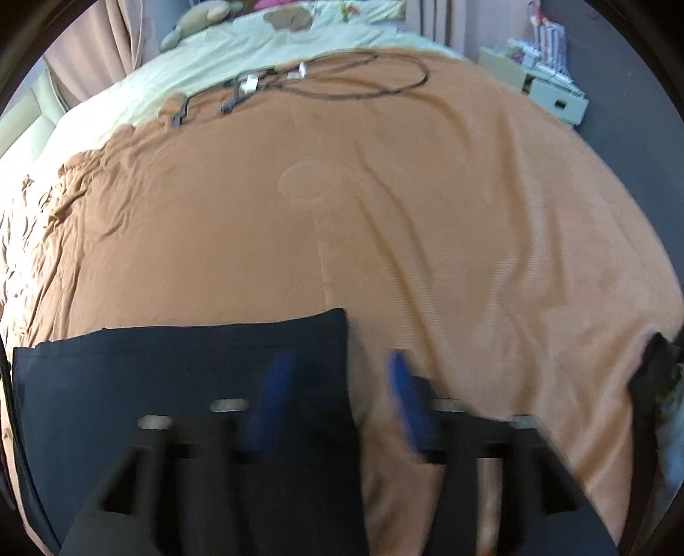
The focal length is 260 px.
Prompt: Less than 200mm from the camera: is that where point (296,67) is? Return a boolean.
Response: False

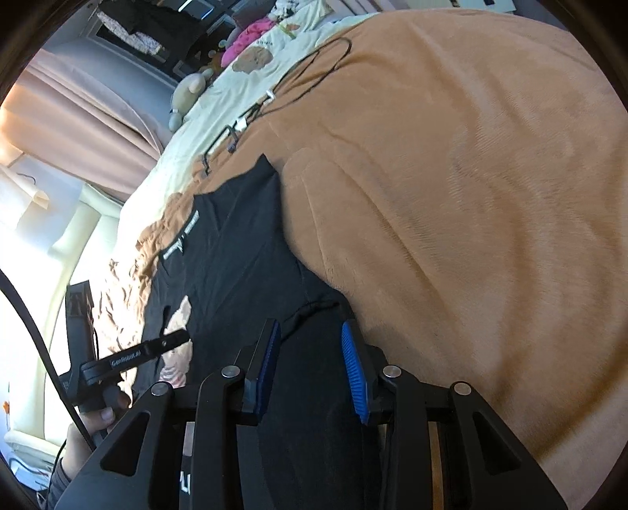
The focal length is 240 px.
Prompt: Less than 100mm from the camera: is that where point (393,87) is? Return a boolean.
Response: False

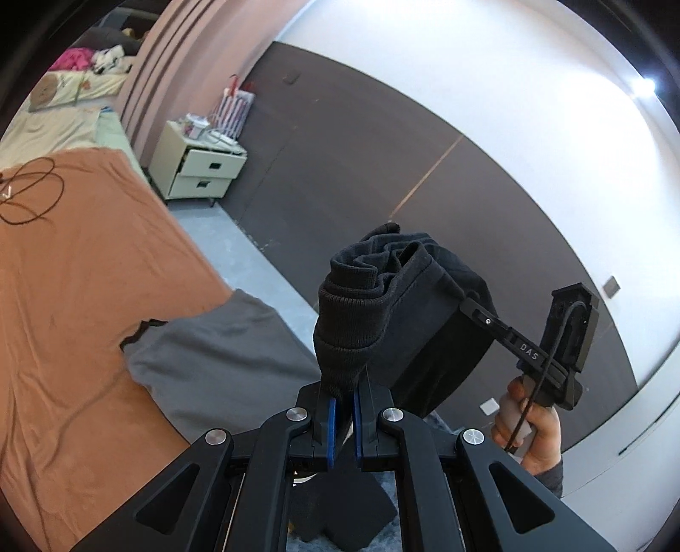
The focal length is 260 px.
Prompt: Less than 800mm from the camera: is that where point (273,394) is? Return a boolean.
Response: True

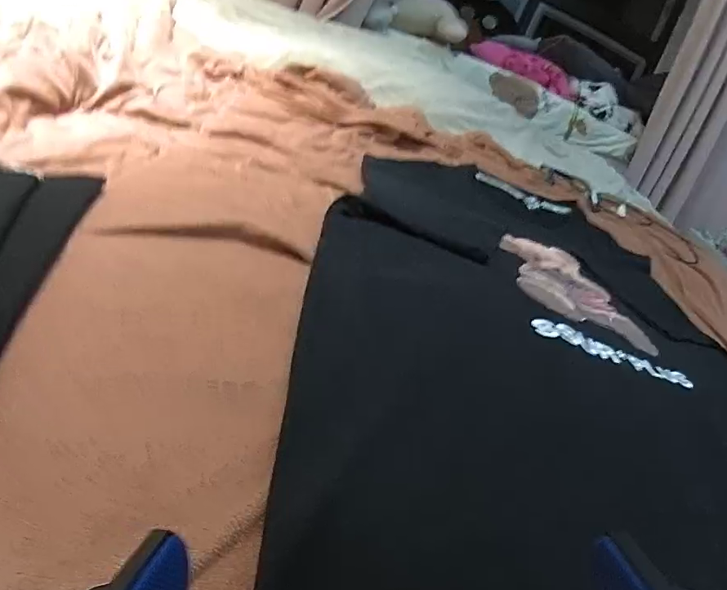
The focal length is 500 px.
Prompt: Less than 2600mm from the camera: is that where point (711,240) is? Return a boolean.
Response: True

